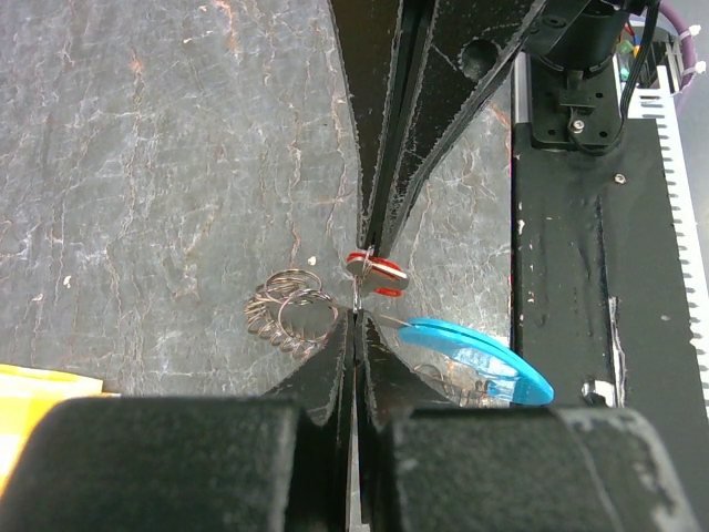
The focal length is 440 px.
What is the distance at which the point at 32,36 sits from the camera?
46.5cm

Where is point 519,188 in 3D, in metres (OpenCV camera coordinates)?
(0.126, -0.062, 0.345)

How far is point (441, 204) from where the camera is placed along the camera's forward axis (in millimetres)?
346

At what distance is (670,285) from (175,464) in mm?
357

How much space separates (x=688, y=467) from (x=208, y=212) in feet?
1.25

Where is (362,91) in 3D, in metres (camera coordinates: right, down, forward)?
(0.000, -0.044, 0.108)

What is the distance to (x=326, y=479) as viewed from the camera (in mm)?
53

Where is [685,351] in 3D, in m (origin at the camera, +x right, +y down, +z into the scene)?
(0.215, 0.056, 0.286)

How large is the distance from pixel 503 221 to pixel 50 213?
0.38 meters

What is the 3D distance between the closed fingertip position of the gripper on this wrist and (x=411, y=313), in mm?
171

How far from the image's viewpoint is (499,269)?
0.32 metres

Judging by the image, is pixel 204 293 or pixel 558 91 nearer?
pixel 204 293

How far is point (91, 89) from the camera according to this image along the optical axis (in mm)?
428

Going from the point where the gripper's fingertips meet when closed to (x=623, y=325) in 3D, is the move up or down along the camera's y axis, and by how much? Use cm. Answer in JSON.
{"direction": "down", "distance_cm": 2.1}

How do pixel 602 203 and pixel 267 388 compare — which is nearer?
pixel 267 388

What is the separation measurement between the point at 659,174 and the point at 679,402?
6.79 inches

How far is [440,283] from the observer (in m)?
0.32

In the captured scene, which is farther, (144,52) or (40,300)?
(144,52)

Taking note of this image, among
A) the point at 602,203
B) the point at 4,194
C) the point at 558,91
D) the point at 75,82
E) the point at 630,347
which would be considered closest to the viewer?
the point at 630,347

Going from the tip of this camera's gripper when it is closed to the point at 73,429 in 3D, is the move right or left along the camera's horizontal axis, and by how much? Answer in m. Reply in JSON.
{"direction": "left", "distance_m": 0.020}

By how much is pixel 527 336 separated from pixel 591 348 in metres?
0.04

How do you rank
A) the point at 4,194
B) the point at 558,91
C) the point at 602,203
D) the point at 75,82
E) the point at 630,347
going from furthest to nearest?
the point at 75,82, the point at 4,194, the point at 558,91, the point at 602,203, the point at 630,347

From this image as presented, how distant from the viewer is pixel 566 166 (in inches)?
13.66

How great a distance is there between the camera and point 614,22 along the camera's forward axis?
321mm

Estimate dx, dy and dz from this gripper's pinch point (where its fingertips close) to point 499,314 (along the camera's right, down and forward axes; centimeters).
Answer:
(10.0, 1.5, 16.0)

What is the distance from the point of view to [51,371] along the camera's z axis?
12.53 inches
